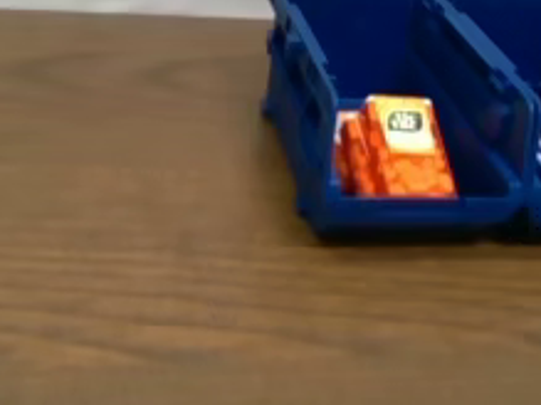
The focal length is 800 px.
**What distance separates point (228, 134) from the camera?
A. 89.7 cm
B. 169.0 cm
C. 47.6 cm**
C

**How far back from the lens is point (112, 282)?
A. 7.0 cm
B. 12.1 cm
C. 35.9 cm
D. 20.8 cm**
C

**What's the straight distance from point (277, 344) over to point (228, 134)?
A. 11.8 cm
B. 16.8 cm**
B

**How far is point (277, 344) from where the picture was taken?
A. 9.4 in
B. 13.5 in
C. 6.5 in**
B

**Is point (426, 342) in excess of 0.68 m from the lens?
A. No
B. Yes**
A

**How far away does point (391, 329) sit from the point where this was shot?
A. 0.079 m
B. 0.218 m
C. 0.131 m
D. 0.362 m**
D

